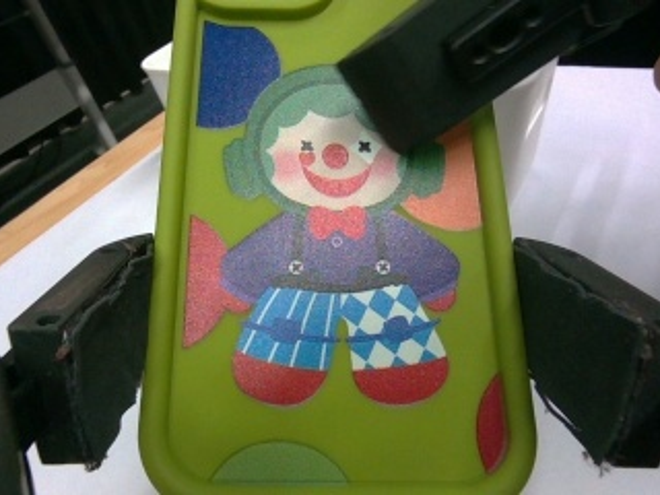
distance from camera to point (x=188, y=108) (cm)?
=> 9.2 centimeters.
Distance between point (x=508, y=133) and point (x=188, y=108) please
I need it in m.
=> 0.177 meters.
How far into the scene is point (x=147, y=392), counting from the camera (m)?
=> 0.077 meters.
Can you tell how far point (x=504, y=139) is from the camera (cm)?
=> 22.6 centimeters.
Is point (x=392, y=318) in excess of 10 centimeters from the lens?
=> Nope.
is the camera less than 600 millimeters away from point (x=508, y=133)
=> Yep.
